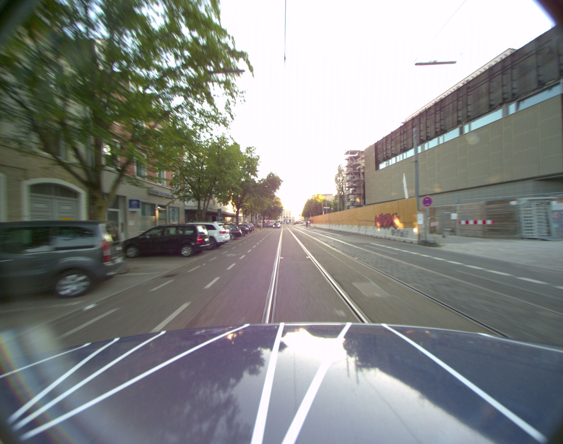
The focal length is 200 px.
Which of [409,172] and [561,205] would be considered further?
[409,172]

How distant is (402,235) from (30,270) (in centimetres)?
1708

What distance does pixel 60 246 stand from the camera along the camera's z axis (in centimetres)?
452

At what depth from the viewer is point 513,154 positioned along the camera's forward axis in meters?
21.6

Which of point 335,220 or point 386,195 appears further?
point 386,195

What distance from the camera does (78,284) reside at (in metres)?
4.47

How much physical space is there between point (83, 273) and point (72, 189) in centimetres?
891

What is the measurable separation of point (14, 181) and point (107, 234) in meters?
7.00

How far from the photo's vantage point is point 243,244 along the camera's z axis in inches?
639

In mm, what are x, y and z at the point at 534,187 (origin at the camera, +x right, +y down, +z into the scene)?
(26004, -3803, 20432)

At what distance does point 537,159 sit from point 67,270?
34.9 metres

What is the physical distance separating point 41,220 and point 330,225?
3372cm

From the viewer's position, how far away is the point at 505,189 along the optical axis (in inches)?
892

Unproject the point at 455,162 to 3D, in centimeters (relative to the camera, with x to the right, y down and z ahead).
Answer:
(2427, -864, 2775)

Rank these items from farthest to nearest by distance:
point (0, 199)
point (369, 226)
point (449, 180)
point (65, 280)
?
1. point (449, 180)
2. point (369, 226)
3. point (0, 199)
4. point (65, 280)

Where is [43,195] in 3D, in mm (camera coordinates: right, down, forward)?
(-11053, -1325, 9125)

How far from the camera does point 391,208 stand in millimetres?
15259

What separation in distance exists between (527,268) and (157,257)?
15508 mm

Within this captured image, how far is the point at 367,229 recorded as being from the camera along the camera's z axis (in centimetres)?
2010

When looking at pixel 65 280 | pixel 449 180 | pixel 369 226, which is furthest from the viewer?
pixel 449 180

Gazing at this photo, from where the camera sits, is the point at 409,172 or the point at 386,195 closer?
the point at 409,172

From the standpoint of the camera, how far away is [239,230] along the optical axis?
66.2 feet

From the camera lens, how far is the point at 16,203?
804 centimetres
